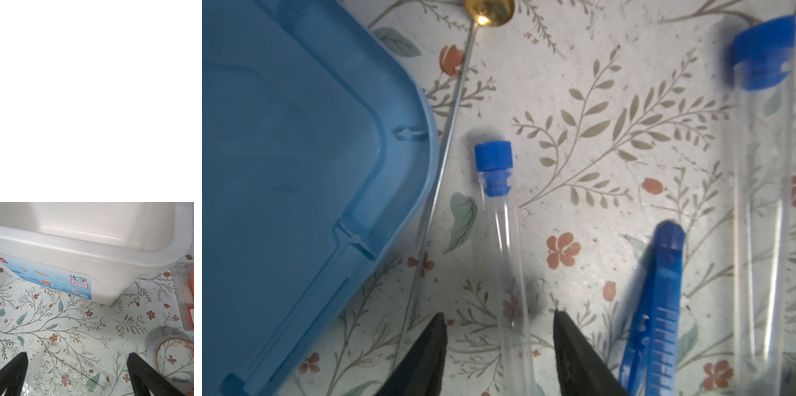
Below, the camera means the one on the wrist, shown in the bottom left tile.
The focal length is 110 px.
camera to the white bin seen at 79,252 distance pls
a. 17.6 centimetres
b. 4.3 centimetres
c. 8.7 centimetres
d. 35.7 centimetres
c
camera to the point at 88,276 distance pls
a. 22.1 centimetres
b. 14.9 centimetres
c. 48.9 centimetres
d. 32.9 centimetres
b
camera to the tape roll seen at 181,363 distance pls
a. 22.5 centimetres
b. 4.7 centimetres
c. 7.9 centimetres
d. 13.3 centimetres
a
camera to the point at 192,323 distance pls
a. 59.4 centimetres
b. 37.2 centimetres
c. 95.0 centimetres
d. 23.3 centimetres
d
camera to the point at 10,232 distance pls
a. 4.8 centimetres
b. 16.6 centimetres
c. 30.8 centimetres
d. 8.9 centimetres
d
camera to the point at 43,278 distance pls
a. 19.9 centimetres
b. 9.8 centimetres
a
